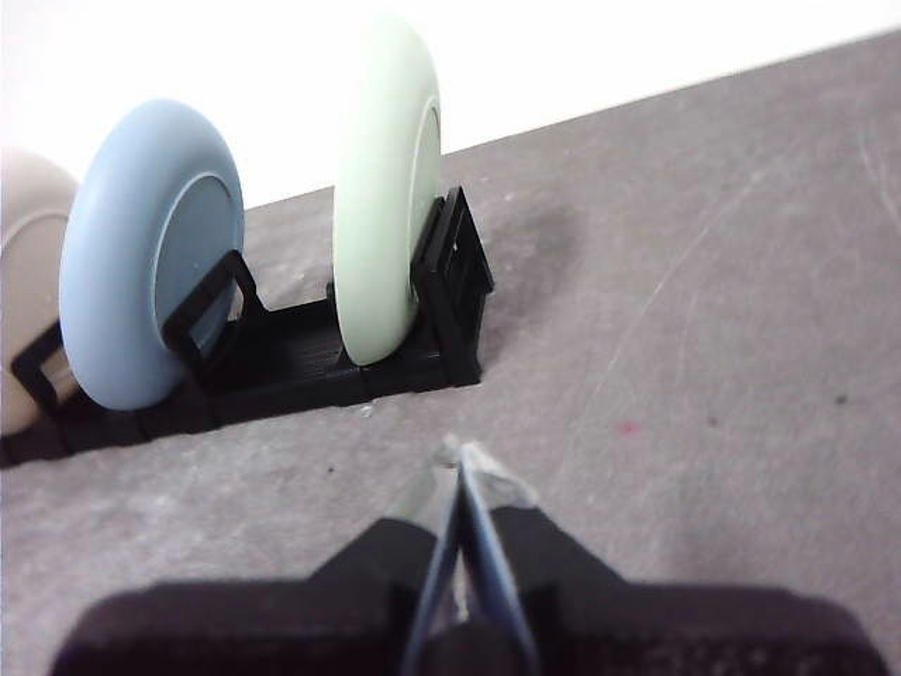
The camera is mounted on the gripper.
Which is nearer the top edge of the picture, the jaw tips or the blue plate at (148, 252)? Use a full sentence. The blue plate at (148, 252) is nearer the top of the picture than the jaw tips.
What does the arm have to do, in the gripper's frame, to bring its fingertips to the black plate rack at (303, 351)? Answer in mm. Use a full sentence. The TCP reaches the black plate rack at (303, 351) after a tool-frame translation of 114 millimeters to the left, 104 millimeters down and 310 millimeters forward.
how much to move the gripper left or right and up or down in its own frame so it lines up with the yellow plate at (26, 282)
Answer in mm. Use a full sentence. To line the gripper up with the yellow plate at (26, 282) in its own frame, it should move 287 millimeters to the left and 47 millimeters down.
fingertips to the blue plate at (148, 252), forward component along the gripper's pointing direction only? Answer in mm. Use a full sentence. The approach-axis offset between the TCP and the blue plate at (148, 252) is 225 millimeters.
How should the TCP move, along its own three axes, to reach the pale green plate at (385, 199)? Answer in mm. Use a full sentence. The TCP reaches the pale green plate at (385, 199) after a tool-frame translation of 35 millimeters to the left, 26 millimeters up and 178 millimeters forward.
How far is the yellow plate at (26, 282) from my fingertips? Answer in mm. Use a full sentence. The distance from the fingertips to the yellow plate at (26, 282) is 411 millimeters.
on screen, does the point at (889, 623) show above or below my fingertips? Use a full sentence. In the picture, the point at (889, 623) is below the fingertips.
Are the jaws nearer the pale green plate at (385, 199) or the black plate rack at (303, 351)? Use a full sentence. Between the pale green plate at (385, 199) and the black plate rack, the end effector is closest to the pale green plate.
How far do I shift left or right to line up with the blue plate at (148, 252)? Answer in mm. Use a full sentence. Measured sideways from the fingers, the position of the blue plate at (148, 252) is 170 millimeters to the left.
